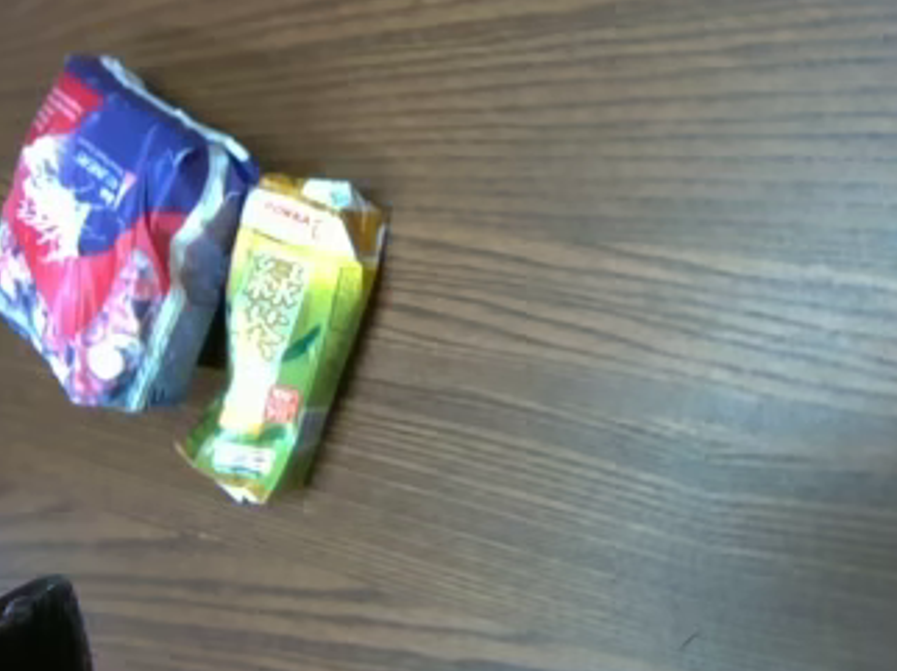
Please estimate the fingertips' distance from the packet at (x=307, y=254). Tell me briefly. 30.6cm.
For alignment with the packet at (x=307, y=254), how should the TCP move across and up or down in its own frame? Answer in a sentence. The gripper should go 9.1cm left and 7.2cm down.
